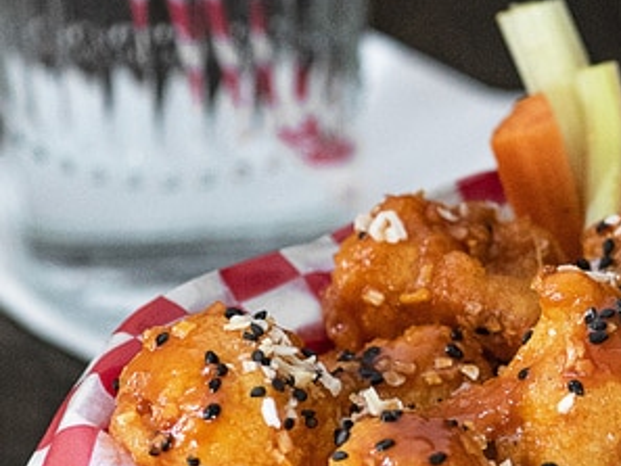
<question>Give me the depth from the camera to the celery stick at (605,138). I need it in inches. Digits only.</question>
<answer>27.1</answer>
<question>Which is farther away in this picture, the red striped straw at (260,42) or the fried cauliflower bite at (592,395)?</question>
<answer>red striped straw</answer>
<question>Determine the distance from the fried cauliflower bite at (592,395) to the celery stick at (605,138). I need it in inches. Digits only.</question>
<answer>4.7</answer>
